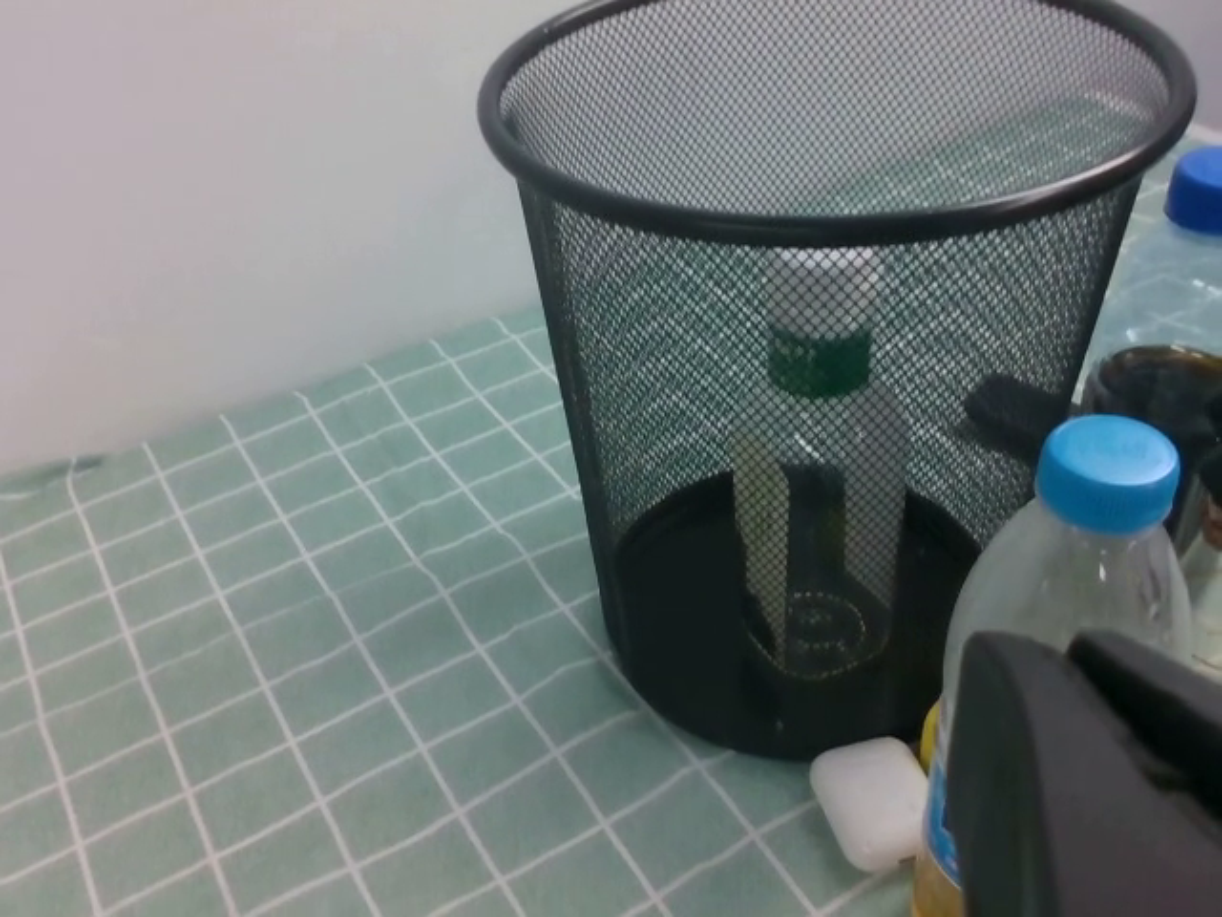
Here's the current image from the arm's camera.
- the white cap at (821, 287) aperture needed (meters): 0.033
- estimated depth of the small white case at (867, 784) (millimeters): 452
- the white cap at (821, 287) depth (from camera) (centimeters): 33.9
